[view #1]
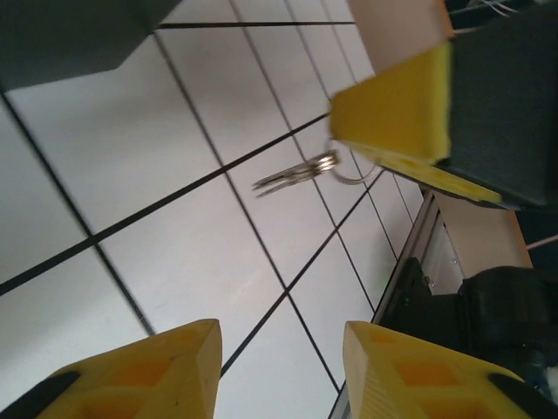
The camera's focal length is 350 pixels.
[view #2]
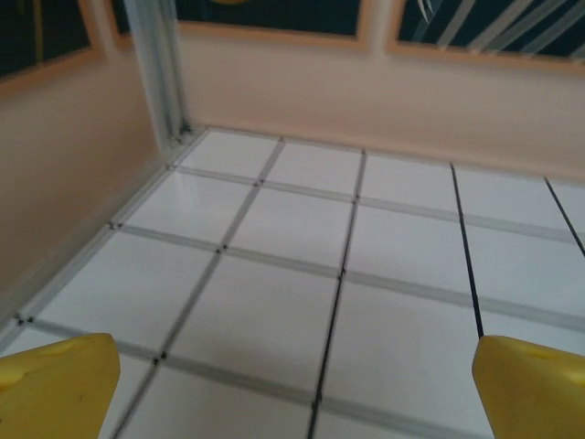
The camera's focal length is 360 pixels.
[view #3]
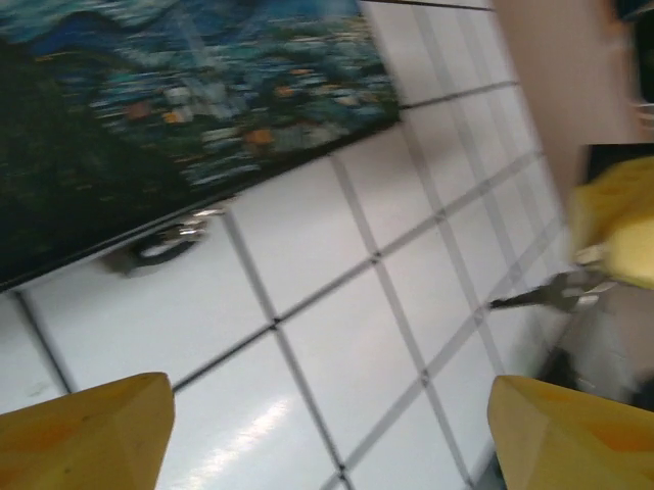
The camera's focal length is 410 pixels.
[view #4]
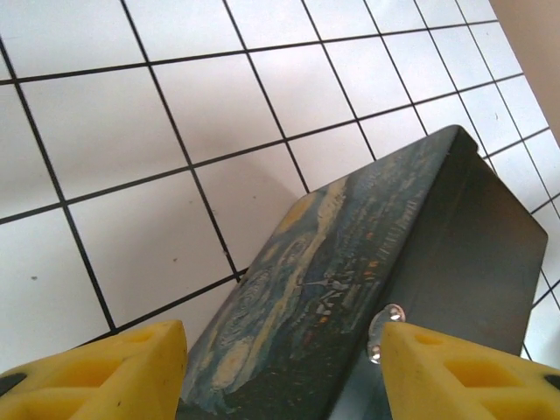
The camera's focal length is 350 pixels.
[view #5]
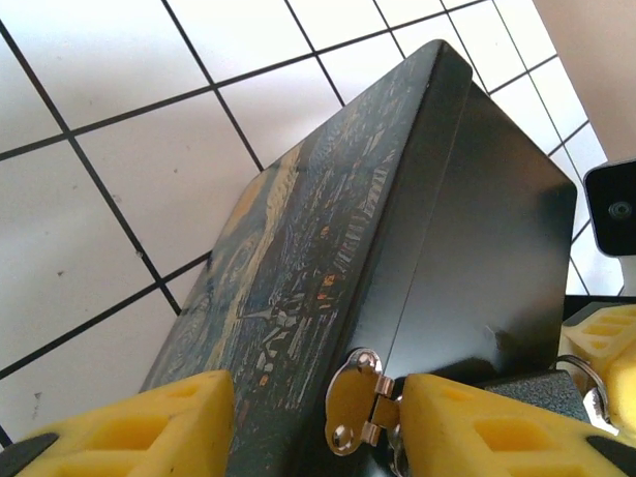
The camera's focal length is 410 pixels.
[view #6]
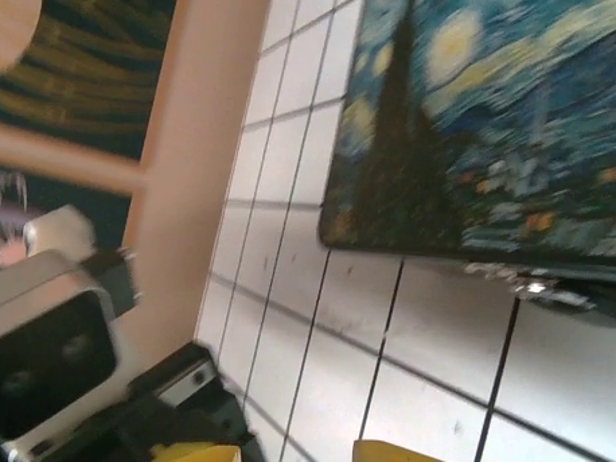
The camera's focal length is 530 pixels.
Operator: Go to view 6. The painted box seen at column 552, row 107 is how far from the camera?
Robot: 7.0 inches, roughly.
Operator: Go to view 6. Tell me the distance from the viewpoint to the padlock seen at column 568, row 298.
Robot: The padlock seen at column 568, row 298 sits about 8.0 inches away.
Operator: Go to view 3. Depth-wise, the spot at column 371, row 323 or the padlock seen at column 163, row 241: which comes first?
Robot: Closer: the padlock seen at column 163, row 241
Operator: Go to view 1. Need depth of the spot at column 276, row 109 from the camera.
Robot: I'd say 11.9 inches.
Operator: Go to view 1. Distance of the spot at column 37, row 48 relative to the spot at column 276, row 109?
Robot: Just about 7.8 inches.
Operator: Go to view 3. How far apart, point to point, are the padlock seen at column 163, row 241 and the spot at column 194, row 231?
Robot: I'd say 0.5 inches.
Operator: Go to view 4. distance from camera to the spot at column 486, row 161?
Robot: Somewhere near 18.7 inches.
